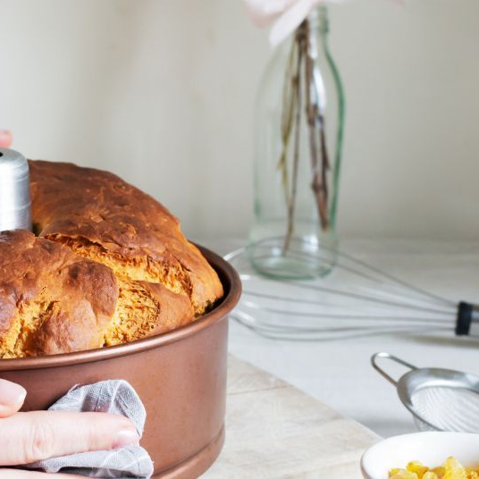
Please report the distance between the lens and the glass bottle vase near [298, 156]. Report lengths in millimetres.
1120 millimetres
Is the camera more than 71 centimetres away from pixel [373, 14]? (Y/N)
Y
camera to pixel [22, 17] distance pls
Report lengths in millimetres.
1156 millimetres
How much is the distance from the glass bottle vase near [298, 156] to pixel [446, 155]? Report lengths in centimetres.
17.3 centimetres
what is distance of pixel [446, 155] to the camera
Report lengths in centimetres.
122.5 centimetres
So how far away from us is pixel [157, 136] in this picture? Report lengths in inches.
47.4 inches
